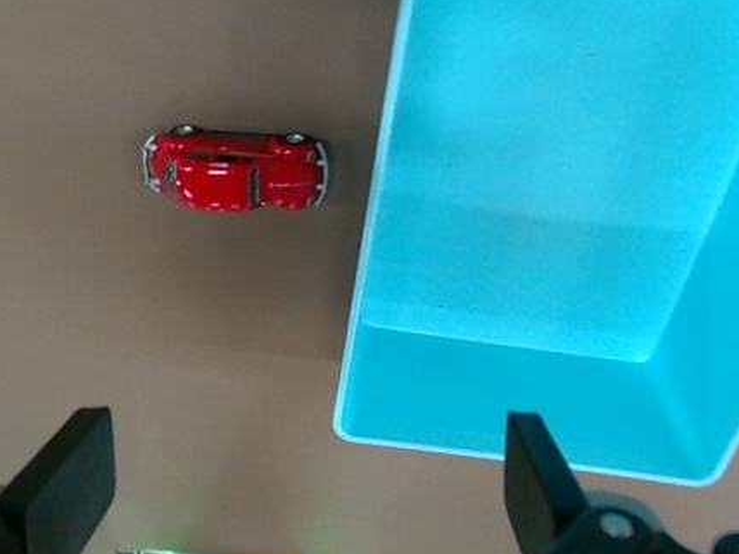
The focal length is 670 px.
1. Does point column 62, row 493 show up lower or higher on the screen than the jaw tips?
Point column 62, row 493 is lower in the picture.
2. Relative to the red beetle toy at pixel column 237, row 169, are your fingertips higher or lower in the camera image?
In the camera image, the fingertips appear lower than the red beetle toy at pixel column 237, row 169.
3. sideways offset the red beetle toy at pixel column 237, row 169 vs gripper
Lining my fingers up with the red beetle toy at pixel column 237, row 169 takes a sideways move of 6.0 cm left.
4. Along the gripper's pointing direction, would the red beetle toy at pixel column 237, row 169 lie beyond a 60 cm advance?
No.
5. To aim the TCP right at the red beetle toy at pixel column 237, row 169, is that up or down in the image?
To face the red beetle toy at pixel column 237, row 169 head-on, the arm should shift in its camera frame up.
